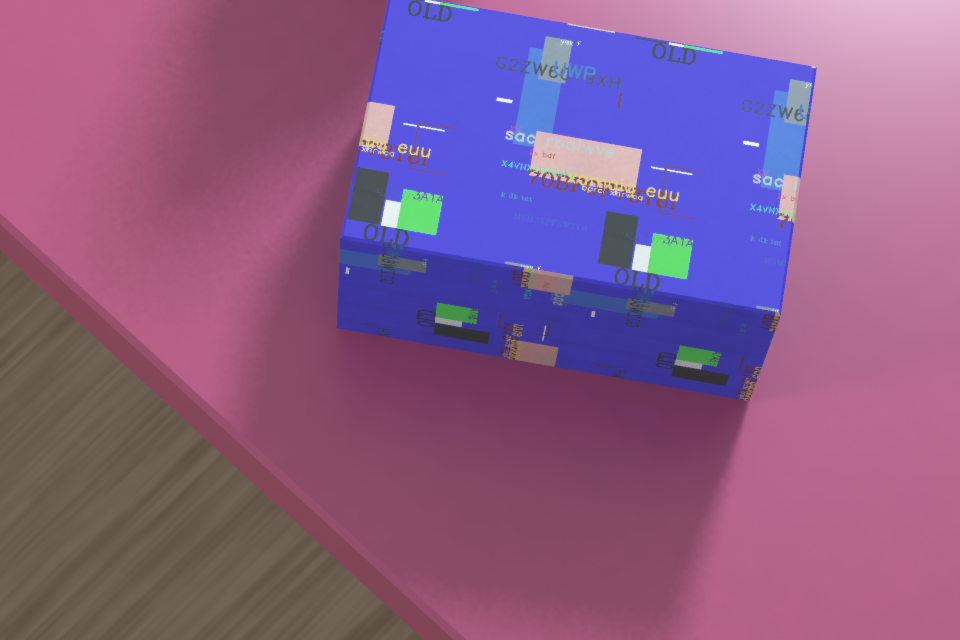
How far do you reckon the box at column 574, row 197 is from the point at column 882, row 341? In inches, please. 5 in
I'd like the distance from the camera to the point at column 76, row 62. In inches, please. 40 in
Range to the box at column 574, row 197? In inches, please. 37 in
How much distance lies between the point at column 848, row 421 and the point at column 430, row 313, point to point? In inches, please. 5 in
Estimate the real-world distance between the point at column 76, row 62 and the point at column 791, row 65. In inches, please. 9 in
